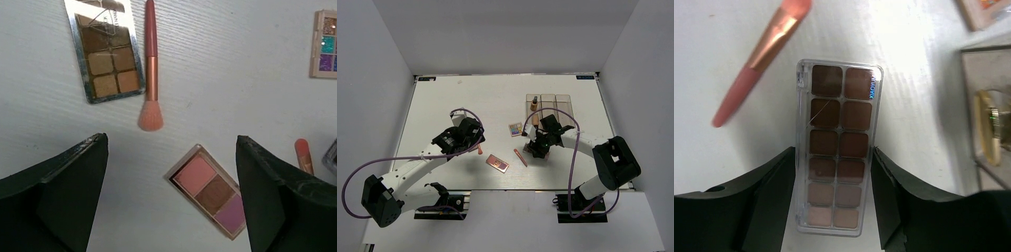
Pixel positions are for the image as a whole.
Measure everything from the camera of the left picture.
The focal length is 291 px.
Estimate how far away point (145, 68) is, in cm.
26.5
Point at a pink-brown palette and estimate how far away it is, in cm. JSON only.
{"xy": [212, 190], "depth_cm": 29.5}
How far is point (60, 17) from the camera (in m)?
0.242
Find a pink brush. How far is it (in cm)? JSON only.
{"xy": [150, 66], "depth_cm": 25.9}
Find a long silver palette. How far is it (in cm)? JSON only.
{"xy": [99, 21], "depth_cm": 24.6}
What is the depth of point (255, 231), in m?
0.108
